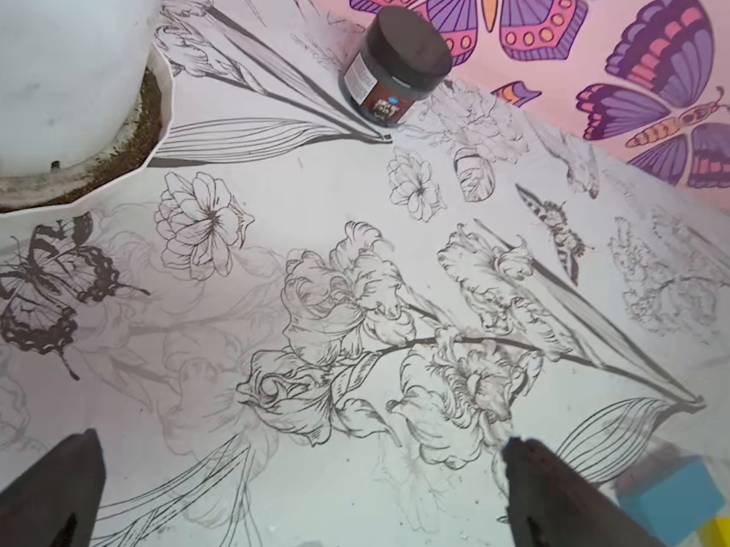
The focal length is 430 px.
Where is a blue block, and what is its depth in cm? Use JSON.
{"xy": [680, 503], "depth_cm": 27.7}
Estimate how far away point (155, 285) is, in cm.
20.9
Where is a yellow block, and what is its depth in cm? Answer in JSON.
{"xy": [722, 534], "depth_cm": 27.9}
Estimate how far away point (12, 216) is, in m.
0.18
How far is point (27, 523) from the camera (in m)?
0.07
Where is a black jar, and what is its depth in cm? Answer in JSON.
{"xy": [397, 68], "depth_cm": 30.9}
